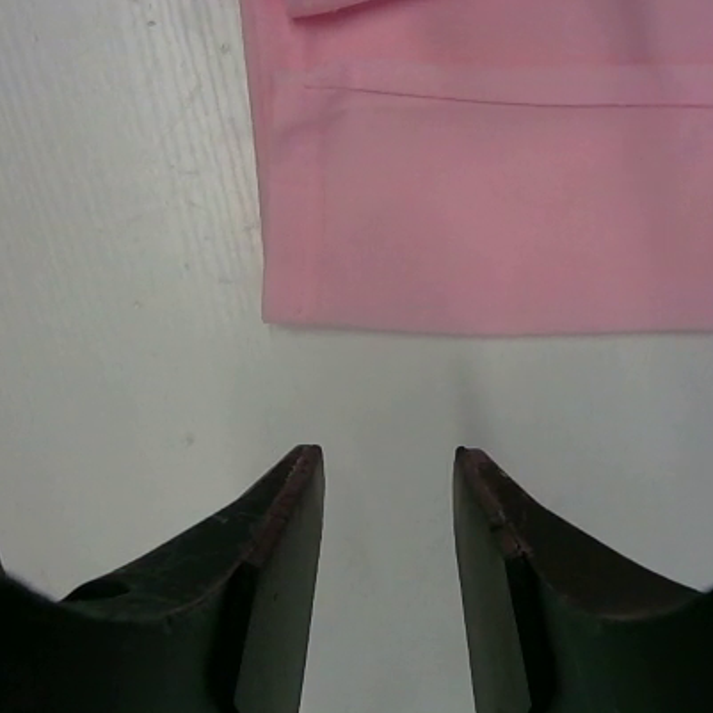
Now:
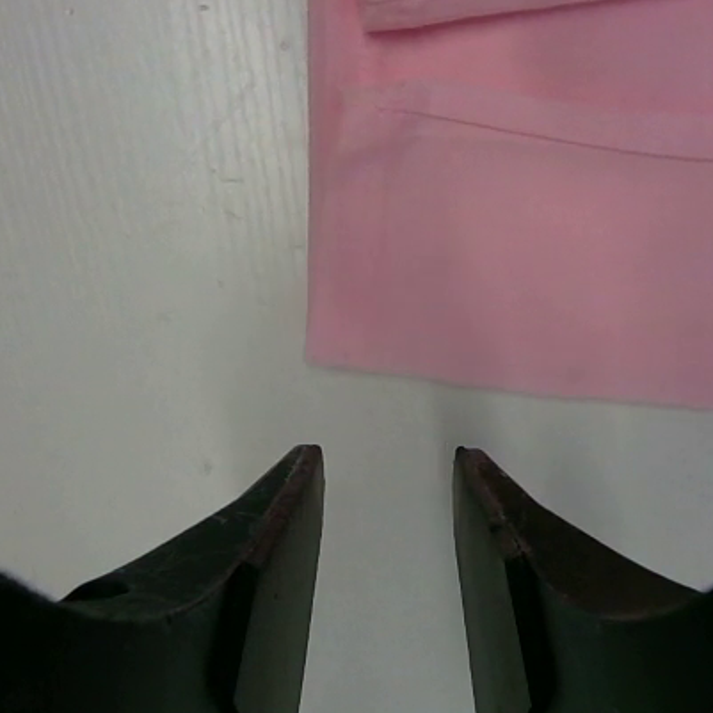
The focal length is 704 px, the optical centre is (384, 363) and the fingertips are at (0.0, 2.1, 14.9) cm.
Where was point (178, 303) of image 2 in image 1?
[150, 289]
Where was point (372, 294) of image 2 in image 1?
[322, 259]
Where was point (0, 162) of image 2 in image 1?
out of view
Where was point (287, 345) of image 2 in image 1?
[250, 316]
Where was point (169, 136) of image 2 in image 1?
[131, 140]
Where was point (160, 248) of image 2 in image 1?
[131, 241]
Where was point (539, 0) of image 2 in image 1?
out of view
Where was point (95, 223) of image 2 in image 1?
[70, 224]
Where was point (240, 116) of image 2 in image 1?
[191, 115]
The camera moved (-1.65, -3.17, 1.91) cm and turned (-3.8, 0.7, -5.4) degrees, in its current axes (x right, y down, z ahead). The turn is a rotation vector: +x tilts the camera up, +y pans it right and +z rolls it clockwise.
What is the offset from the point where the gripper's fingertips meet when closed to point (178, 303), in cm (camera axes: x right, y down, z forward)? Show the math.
Match in image 1: (150, 289)
Lens distortion: small
Without the rotation = (150, 289) rotated by (3.8, -0.7, 5.4) degrees = (148, 219)
Parallax in y = 219 - 303 = -84 px
Pixels from centre = 219 - 363 = -144 px
Depth = (focal length * move down - pixels from centre * move ahead) / parallax = (704 * (-3.17) - (-144) * 1.91) / (-84) = (-2231.68 - (-275.04)) / (-84) = -1956.64 / (-84) = 23.3 cm
Right of the camera = (x - centre x) * depth / focal length = (178 - 384) * 23.3 / 704 = -6.8 cm
Down from the camera = (y - centre y) * depth / focal length = (303 - 363) * 23.3 / 704 = -2.0 cm
Offset = (right, down, depth) - fingertips = (-6.8, -2.0, 23.3) - (0.0, 2.1, 14.9) = (-6.8, -4.1, 8.4) cm
Would the fingertips close on that exact spot? no
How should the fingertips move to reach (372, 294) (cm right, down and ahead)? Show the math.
Match in image 1: (322, 259)
Lens distortion: small
Without the rotation = (322, 259) rotated by (3.8, -0.7, 5.4) degrees = (325, 205)
Parallax in y = 205 - 294 = -89 px
Pixels from centre = 205 - 363 = -158 px
Depth = (focal length * move down - pixels from centre * move ahead) / parallax = (704 * (-3.17) - (-158) * 1.91) / (-89) = (-2231.68 - (-301.78)) / (-89) = -1929.9 / (-89) = 21.7 cm
Right of the camera = (x - centre x) * depth / focal length = (372 - 384) * 21.7 / 704 = -0.4 cm
Down from the camera = (y - centre y) * depth / focal length = (294 - 363) * 21.7 / 704 = -2.1 cm
Offset = (right, down, depth) - fingertips = (-0.4, -2.1, 21.7) - (0.0, 2.1, 14.9) = (-0.4, -4.2, 6.8) cm
Would the fingertips close on that exact spot? no
